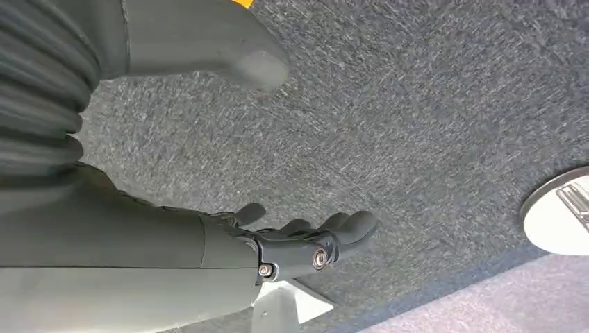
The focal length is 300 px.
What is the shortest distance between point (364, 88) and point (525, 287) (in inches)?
38.76

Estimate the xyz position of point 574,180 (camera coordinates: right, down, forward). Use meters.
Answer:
(0.711, 0.031, 0.759)

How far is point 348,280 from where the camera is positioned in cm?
117.4

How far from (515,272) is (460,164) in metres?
0.56

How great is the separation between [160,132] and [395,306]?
1.13 metres

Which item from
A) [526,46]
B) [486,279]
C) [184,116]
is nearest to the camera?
[526,46]

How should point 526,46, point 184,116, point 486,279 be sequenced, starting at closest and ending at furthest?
point 526,46, point 184,116, point 486,279

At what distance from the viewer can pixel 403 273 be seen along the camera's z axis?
3.649ft

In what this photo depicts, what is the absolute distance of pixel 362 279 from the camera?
1157 millimetres

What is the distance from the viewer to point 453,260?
1.04 m

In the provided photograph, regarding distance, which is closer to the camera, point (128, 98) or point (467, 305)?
point (128, 98)

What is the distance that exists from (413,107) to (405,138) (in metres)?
0.09

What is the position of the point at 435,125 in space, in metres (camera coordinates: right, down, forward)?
(0.348, -0.108, 0.743)

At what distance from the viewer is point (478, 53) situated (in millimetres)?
634

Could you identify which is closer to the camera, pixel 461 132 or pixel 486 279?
pixel 461 132

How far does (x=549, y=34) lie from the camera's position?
1.975ft

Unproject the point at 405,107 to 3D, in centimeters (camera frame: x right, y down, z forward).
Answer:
(26.6, -14.8, 72.3)

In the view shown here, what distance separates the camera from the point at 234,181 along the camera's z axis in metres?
0.92

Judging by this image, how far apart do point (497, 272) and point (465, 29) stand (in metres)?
0.87

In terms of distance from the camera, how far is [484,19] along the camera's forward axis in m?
0.60

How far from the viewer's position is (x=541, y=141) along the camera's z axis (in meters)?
0.74

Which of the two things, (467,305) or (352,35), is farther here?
(467,305)

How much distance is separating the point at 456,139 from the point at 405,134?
0.13 meters
